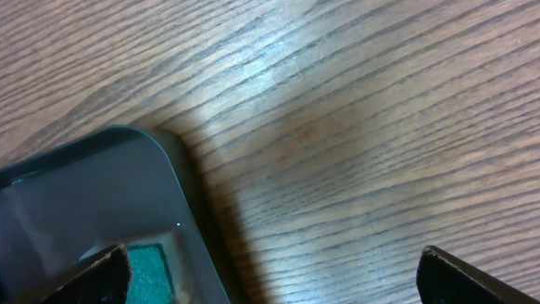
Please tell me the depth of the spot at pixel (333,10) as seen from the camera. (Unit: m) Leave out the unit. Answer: 0.166
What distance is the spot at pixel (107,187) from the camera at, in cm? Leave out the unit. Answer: 19.6
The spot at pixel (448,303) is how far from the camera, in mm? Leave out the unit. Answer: 80
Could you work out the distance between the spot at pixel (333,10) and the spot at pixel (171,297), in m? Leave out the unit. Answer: 0.213
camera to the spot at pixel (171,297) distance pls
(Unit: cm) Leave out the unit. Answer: 21.0
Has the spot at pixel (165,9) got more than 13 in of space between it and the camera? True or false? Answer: False
